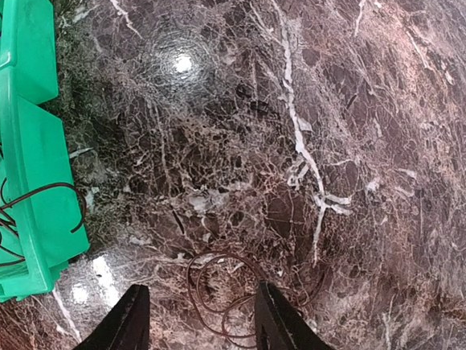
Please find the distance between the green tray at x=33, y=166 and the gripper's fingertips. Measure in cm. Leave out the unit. 11.0
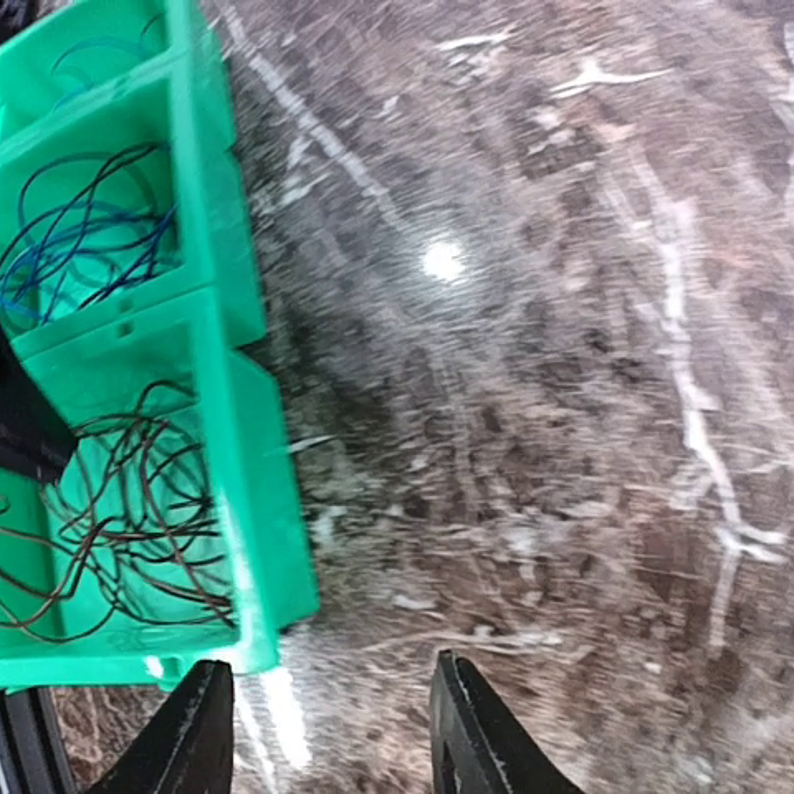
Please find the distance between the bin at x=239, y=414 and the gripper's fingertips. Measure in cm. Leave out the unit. 10.1
